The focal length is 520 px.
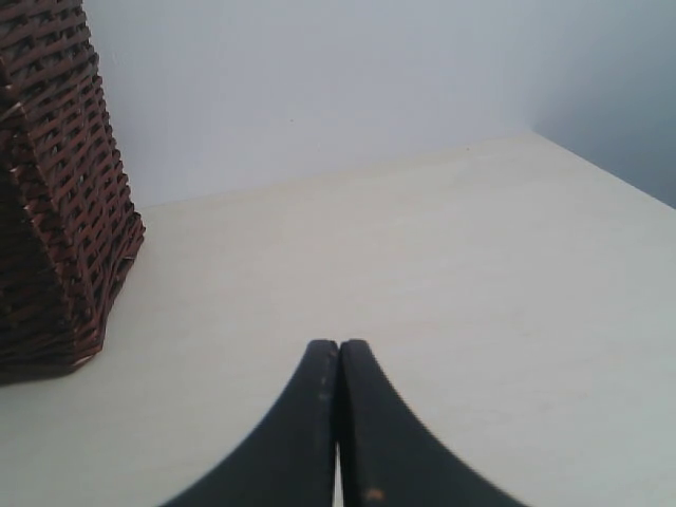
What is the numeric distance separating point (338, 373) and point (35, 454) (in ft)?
1.07

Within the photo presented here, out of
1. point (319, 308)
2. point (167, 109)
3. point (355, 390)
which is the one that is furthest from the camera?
point (167, 109)

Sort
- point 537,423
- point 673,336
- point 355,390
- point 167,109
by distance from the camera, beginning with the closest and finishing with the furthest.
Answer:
point 355,390 → point 537,423 → point 673,336 → point 167,109

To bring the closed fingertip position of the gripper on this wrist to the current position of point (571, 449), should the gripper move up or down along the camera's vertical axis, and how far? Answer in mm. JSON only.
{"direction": "down", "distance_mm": 87}

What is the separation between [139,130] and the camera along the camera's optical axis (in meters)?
0.58

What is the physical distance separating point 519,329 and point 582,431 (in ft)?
0.29

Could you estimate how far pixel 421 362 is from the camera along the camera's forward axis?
0.36 meters

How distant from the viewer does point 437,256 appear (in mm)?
469

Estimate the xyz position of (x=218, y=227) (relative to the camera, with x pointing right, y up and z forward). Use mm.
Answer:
(-129, 9, 566)

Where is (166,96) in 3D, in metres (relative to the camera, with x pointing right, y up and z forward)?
(-0.184, 0.152, 0.568)

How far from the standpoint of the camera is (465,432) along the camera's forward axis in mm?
311

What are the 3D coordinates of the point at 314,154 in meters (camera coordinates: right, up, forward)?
(-0.027, 0.099, 0.633)

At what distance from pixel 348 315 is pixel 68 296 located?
208 mm

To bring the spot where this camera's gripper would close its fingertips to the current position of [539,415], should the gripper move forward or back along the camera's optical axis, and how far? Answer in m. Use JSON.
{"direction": "forward", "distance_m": 0.195}

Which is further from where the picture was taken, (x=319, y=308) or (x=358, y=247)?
(x=358, y=247)

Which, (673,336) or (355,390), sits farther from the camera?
(673,336)

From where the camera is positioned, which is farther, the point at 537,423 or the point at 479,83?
the point at 479,83

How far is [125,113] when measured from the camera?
57.0cm

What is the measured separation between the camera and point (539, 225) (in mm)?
491

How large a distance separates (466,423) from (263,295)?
0.20 m

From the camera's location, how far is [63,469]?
0.32m

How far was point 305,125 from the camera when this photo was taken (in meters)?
0.61

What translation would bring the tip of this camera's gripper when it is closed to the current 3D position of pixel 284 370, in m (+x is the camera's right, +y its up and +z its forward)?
(-0.036, -0.064, 0.252)

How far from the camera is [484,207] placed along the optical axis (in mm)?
532

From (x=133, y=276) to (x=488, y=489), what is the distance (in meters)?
0.49

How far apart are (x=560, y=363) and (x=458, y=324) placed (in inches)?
2.88

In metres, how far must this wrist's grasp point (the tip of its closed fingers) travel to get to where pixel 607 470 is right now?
0.24
